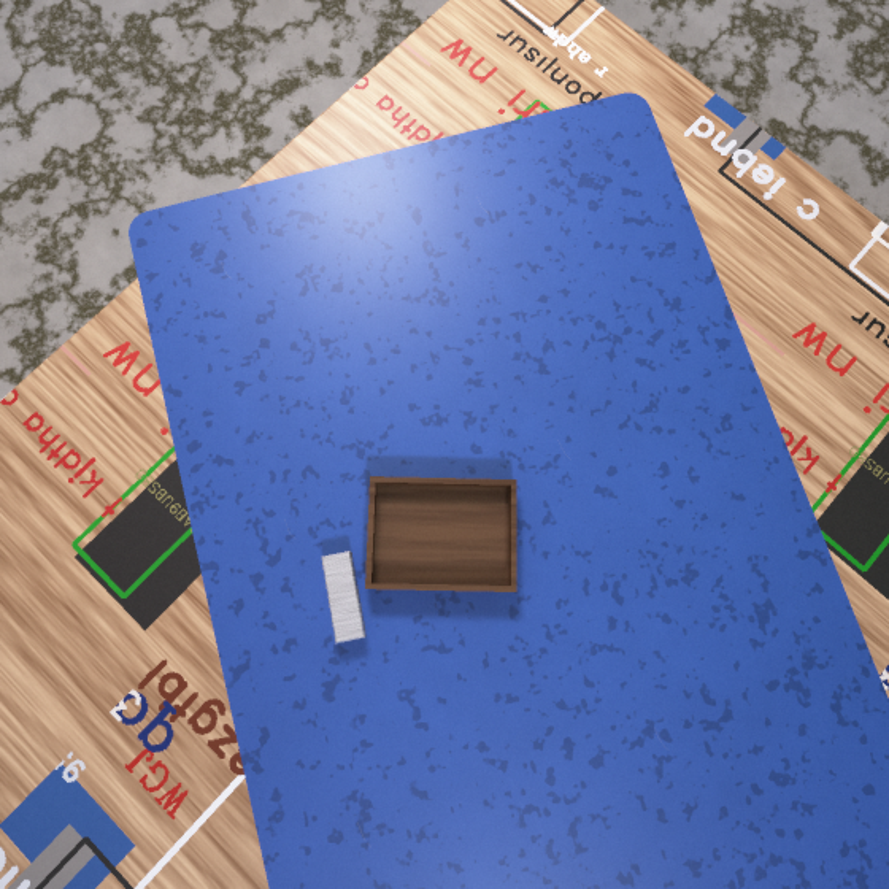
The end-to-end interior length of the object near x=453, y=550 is 0.081 meters.
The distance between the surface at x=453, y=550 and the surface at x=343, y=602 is 0.071 meters.
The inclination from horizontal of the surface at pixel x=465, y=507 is 0 degrees.
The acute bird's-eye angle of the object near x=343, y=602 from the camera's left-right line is 78 degrees.
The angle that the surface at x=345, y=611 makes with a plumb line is 90 degrees.
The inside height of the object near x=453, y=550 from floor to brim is 0.011 meters.
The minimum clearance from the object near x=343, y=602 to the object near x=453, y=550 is 0.005 meters.
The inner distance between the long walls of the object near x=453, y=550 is 0.059 meters.
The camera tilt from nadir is 12 degrees.
